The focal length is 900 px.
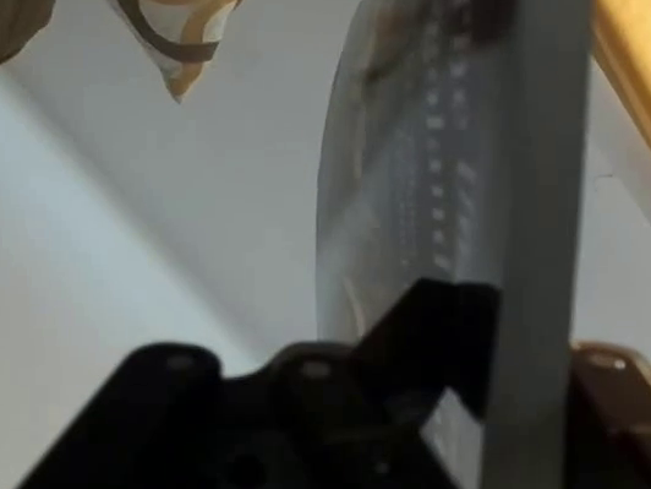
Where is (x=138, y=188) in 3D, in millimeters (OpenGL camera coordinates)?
(-240, 73, -1140)

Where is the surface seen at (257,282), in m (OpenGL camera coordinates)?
(-0.090, -0.049, -1.177)

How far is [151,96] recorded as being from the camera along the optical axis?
1.091 meters

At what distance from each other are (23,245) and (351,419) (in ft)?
3.094

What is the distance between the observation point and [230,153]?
3.650ft

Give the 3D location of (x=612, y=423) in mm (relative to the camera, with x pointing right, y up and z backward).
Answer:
(35, -22, -111)

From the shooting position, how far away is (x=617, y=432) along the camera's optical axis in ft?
0.351

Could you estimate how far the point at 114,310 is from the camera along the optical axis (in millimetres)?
1058

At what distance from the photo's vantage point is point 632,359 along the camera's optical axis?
0.129 metres

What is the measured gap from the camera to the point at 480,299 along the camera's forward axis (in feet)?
0.469

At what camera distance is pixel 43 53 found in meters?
1.081

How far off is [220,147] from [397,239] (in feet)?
3.127

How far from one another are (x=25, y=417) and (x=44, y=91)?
0.416 m

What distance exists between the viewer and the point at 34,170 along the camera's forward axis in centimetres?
105.0

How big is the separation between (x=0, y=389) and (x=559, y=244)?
2.826ft

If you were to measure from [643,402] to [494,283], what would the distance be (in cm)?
2.8

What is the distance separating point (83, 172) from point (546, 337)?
104.2cm

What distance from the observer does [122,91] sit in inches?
42.97
